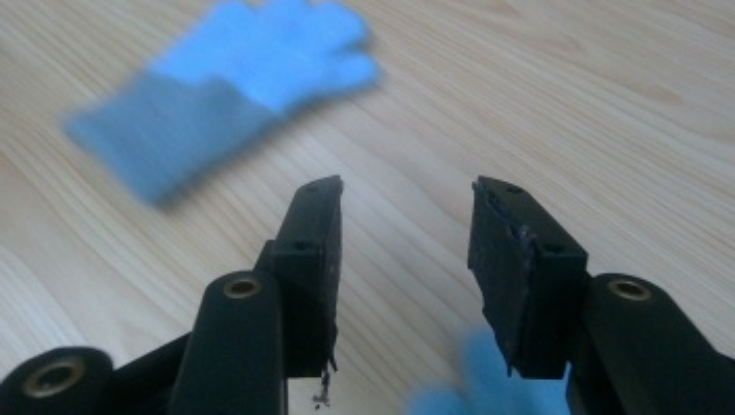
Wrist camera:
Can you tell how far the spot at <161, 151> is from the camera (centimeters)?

Looks like 17.9cm.

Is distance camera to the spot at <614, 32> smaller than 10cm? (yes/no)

no

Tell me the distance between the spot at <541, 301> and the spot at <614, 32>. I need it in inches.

Roughly 8.1in.

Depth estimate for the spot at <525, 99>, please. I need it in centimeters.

The spot at <525, 99> sits about 20.4cm away.

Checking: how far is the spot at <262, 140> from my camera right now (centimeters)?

Maybe 19.4cm.

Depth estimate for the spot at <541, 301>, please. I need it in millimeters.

Roughly 71mm from the viewpoint.

